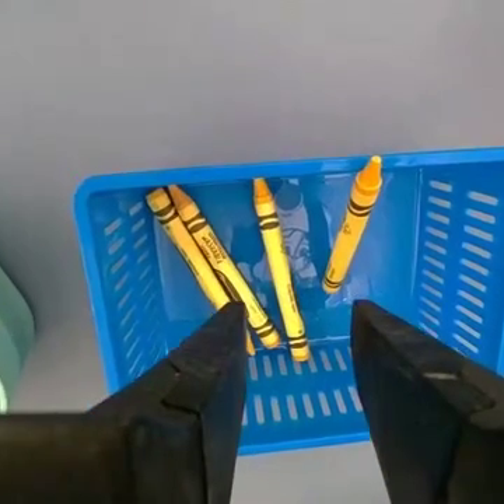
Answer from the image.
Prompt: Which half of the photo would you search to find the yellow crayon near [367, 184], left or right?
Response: right

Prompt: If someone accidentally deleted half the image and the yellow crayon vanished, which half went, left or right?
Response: right

